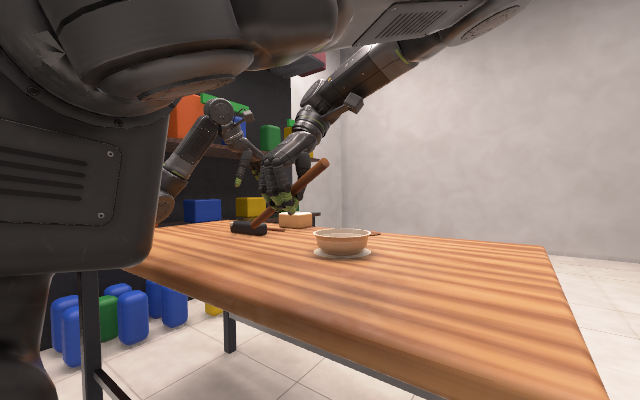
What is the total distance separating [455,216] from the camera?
4.576 metres

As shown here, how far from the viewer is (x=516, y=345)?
0.298 meters

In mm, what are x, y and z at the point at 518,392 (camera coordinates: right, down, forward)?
(173, 168, 240)

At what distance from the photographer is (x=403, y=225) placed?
5.094 meters

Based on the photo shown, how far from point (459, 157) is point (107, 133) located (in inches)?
196.52

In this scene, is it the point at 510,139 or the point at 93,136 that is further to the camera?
the point at 510,139

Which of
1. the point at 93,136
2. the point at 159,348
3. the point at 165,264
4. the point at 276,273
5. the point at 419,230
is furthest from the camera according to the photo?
the point at 419,230

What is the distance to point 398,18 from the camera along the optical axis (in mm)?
220

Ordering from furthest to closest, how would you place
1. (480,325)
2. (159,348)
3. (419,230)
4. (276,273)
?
(419,230), (159,348), (276,273), (480,325)

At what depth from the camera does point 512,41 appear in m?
4.047

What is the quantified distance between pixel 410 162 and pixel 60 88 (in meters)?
5.171

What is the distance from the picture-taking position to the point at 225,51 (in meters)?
0.139

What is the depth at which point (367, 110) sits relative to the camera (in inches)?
213.87

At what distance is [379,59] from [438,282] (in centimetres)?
39.0

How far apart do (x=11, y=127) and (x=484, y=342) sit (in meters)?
0.437

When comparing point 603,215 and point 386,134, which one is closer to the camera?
point 603,215

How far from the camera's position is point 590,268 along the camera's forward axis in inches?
126.44

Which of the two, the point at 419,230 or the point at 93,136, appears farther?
the point at 419,230

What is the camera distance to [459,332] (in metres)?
0.326

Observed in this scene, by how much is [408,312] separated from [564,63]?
5.027m

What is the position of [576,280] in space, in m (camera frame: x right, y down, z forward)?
(2.608, 0.819, 2.806)

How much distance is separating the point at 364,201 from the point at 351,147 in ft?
3.751

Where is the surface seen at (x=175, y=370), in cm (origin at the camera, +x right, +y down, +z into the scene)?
(-77.1, 91.0, 147.3)
